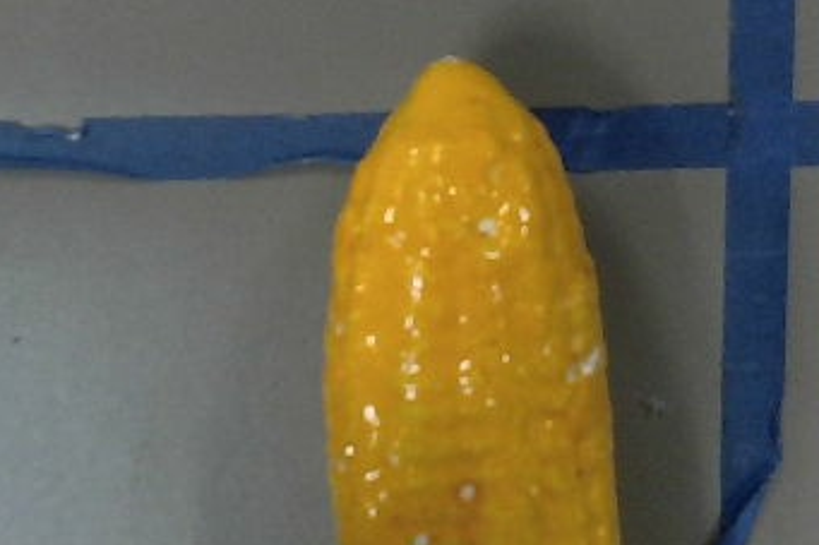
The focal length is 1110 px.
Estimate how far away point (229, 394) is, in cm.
17.8
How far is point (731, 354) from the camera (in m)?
0.175
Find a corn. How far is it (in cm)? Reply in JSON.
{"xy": [467, 385], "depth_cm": 14.1}
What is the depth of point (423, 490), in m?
0.142
